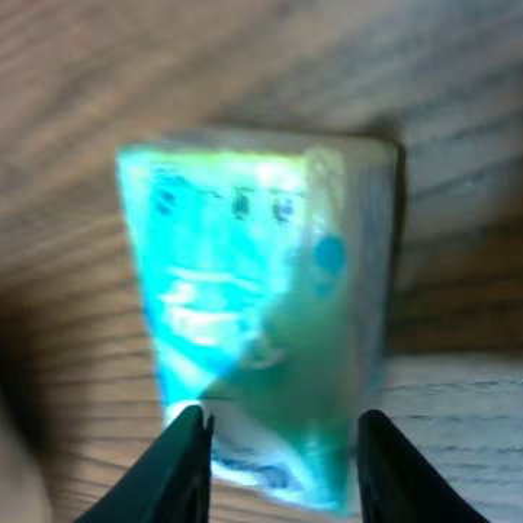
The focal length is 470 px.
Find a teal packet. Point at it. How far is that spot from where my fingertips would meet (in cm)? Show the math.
Where the fingertips would meet: at (295, 432), depth ≈ 9.5 cm
Teal packet: at (260, 205), depth ≈ 7.8 cm
Ahead = object depth − fingertip depth = 7.8 − 9.5 = -1.7 cm
Right of the fingertips ≈ -0.6 cm
Down from the fingertips ≈ -4.4 cm
Total distance = √(ahead² + right² + down²) = √((-1.7)² + (-0.6)² + (-4.4)²) = 4.8 cm
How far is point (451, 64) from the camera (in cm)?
8.7
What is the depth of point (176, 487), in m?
0.071
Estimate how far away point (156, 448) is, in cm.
7.4
